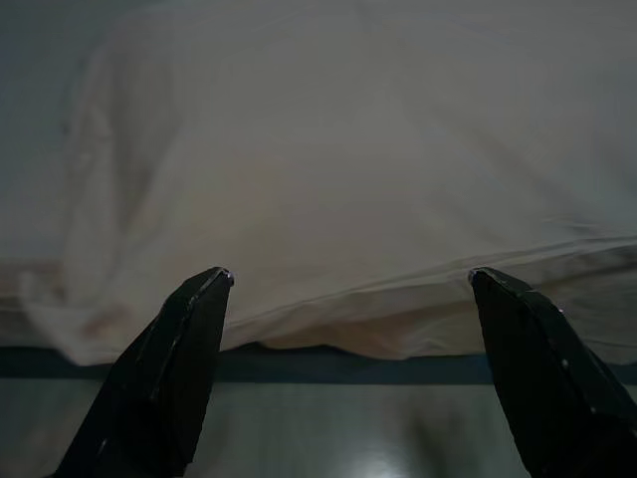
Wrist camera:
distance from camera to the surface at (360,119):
31 centimetres
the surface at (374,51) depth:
37 centimetres
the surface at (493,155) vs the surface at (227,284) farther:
The surface at (493,155)
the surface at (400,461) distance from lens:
62 centimetres
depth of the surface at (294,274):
26 centimetres
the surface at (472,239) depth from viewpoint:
28 centimetres
